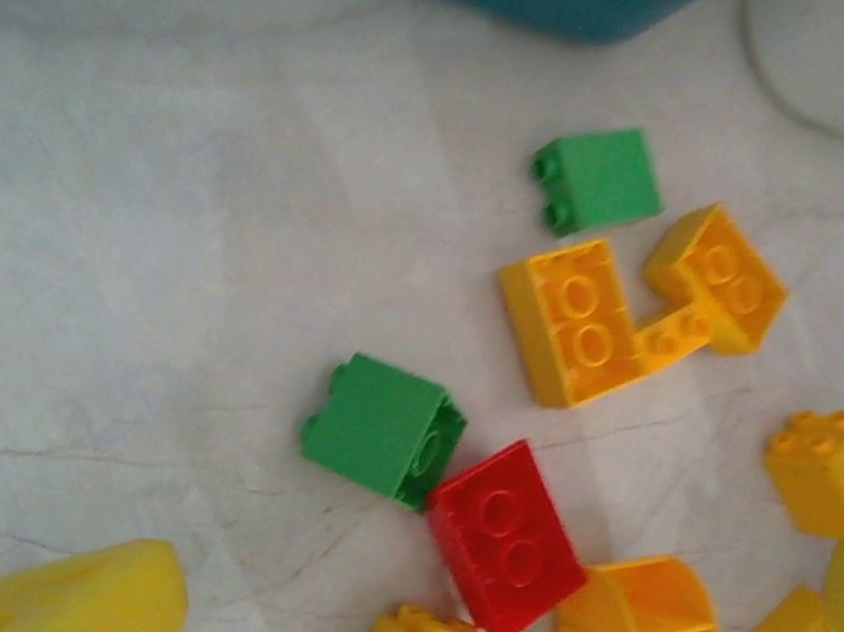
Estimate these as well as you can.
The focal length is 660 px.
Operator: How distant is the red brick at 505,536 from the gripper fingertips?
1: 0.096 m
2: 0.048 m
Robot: 1: 0.096 m
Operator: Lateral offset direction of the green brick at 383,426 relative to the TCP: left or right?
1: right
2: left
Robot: 2: left
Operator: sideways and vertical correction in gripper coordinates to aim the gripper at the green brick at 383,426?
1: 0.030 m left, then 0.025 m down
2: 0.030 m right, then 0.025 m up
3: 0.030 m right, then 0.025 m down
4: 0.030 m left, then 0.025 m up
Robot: 1: 0.030 m left, then 0.025 m down
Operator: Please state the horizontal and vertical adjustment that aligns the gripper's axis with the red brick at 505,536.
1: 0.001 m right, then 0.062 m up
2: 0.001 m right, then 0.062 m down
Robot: 2: 0.001 m right, then 0.062 m down
